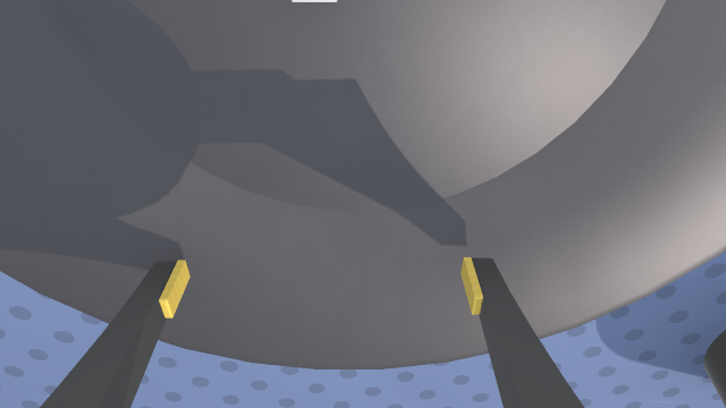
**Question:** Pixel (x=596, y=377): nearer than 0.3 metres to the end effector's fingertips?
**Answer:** Yes

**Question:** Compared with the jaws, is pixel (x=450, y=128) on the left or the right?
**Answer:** I'd say right.

